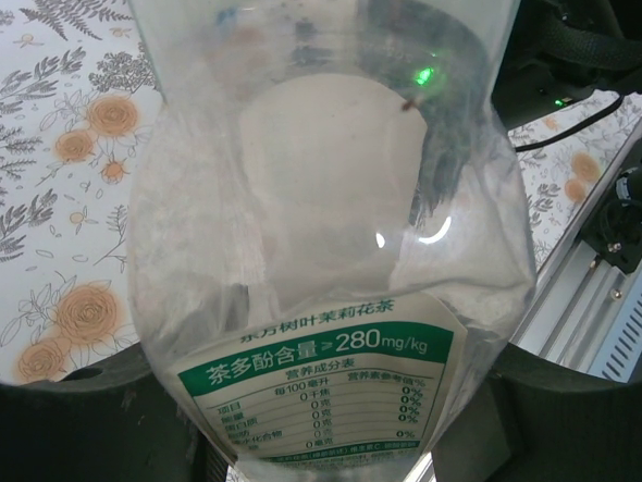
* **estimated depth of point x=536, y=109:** 22 cm.
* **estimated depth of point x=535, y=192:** 46 cm.
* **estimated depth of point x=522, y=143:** 48 cm.
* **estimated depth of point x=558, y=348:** 40 cm.
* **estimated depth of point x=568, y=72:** 20 cm.
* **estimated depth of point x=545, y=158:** 48 cm.
